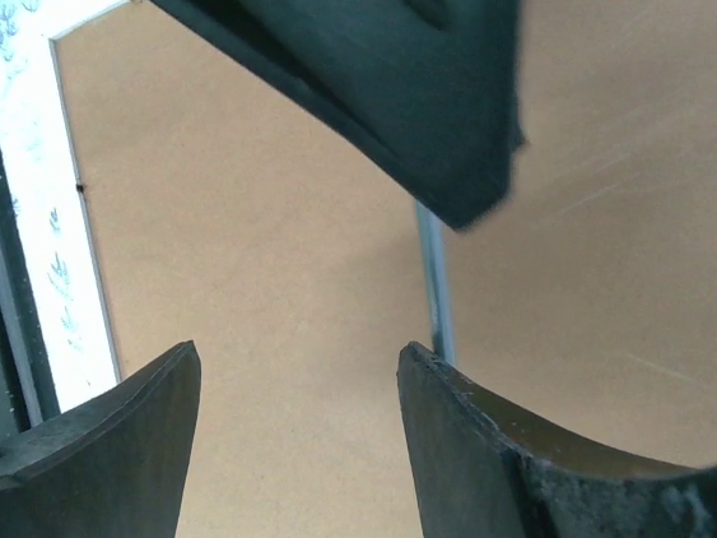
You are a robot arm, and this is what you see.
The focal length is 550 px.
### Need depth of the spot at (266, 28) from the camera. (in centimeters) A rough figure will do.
9 cm.

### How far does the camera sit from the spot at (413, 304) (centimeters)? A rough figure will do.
25 cm.

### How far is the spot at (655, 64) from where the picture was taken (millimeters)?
227 mm.

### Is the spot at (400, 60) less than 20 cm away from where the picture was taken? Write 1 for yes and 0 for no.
1

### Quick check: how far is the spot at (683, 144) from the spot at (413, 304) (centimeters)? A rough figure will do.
12 cm.

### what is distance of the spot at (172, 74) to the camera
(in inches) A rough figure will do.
11 in.

